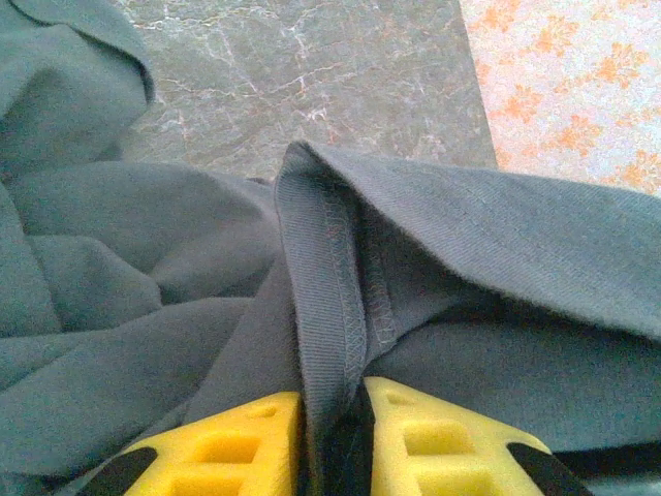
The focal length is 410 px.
Distance of the table @ column 311, row 72 from the lens? Use centimetres. Number only.
Answer:
35.2
Give the depth of the t-shirt @ column 156, row 311 relative to the camera. Use centimetres. Number only.
Answer:
15.4
Give the depth of the spot at column 391, row 145 relative to the camera. Use centimetres. Number only.
Answer:
41.8
So how far away from us is the spot at column 216, row 281 in this picture? Use centimetres. Number only.
Answer:
18.6
Depth estimate for the spot at column 86, row 265, please. Use centimetres. Number only.
Answer:
16.5
What distance separates the spot at column 216, row 281 from the table @ column 311, row 72? Use centimetres. Number only.
Answer:
23.9
Calculate the distance from the spot at column 438, row 58 to the t-shirt @ column 156, row 311. Use centimetres. Number only.
Answer:
49.7
How much distance separates the camera from the spot at column 438, row 58? Use centimetres. Number only.
Answer:
51.7
